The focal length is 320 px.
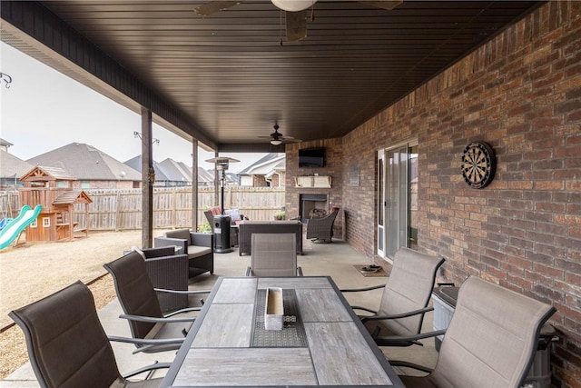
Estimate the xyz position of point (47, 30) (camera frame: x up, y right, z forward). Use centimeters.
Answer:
(122, -181, 239)

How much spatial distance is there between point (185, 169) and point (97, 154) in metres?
13.6

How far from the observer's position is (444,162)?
354 cm

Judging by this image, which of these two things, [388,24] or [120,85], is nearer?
[388,24]

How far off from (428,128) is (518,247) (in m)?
1.91

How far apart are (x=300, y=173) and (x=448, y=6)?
283 inches

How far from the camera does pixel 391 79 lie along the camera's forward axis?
3932mm

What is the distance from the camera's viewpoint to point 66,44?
260 centimetres

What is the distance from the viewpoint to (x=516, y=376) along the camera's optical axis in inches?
48.6

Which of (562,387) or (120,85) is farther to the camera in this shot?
(120,85)

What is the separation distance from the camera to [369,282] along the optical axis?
479 centimetres

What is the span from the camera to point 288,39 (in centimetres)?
190

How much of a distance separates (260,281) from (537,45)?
103 inches

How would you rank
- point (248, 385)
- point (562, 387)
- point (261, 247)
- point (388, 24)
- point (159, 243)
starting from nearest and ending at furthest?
point (248, 385)
point (562, 387)
point (388, 24)
point (261, 247)
point (159, 243)

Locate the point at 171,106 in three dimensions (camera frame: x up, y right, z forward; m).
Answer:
(1.41, -1.94, 5.20)

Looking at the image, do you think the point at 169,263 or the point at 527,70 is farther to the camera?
the point at 169,263

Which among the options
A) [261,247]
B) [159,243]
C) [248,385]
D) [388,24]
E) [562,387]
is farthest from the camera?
[159,243]

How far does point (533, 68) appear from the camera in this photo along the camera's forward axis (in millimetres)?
2279

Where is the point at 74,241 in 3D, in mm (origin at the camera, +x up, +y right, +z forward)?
(-1233, -5633, 8367)

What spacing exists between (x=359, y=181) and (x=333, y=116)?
1673mm

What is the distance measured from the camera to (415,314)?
6.75ft

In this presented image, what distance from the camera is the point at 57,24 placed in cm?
248

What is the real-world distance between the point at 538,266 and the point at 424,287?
0.82 m
